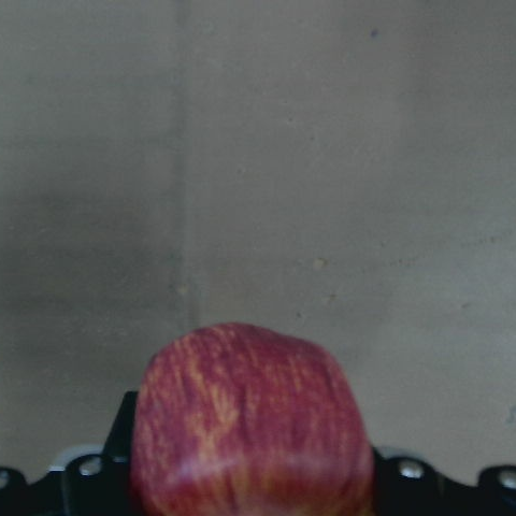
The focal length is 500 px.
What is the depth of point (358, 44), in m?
0.155
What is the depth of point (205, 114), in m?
0.162
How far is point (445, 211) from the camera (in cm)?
17.1
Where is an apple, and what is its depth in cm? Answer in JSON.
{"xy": [251, 427], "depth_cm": 10.3}
